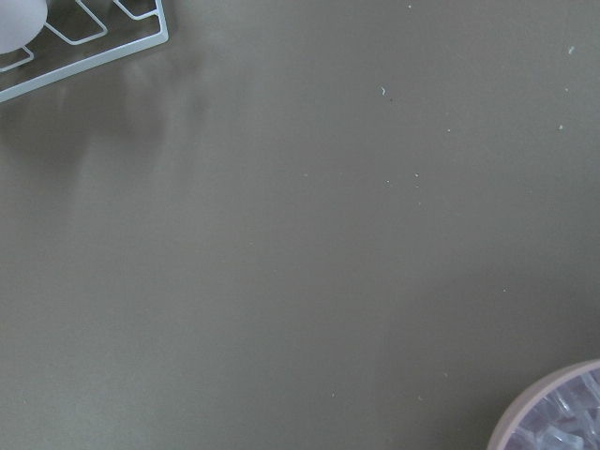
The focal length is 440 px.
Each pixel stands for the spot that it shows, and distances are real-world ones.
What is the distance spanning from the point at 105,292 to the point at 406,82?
0.34m

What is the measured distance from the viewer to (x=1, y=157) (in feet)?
1.50

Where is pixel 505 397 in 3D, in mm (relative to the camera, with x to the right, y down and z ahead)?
(165, 136, 349)

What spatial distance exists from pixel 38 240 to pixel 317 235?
0.919 ft

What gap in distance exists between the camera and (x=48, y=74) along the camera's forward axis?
452 millimetres

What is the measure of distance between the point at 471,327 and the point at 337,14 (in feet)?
1.02

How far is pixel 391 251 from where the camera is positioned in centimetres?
37.9

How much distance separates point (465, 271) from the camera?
1.205 ft

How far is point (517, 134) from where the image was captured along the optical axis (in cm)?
37.6

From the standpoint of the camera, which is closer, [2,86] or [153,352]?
[153,352]

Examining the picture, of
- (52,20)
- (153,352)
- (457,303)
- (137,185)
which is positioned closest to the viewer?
(457,303)

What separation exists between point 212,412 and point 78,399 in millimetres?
131

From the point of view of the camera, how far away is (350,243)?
1.266 ft

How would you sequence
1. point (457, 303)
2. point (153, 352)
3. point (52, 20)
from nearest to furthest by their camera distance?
point (457, 303), point (153, 352), point (52, 20)

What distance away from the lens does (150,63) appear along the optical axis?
443 mm

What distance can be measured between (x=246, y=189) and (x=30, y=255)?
0.752 ft

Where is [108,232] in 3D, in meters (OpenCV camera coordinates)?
(-0.187, 0.005, 0.424)

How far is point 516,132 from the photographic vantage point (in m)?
0.38

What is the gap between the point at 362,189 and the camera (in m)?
0.39

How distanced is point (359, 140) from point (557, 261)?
0.19 m

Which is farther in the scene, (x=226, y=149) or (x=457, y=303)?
(x=226, y=149)

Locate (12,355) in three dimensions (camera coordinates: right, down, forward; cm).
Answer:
(-28.0, 12.5, 42.2)

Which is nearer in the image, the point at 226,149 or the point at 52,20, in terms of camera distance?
the point at 226,149
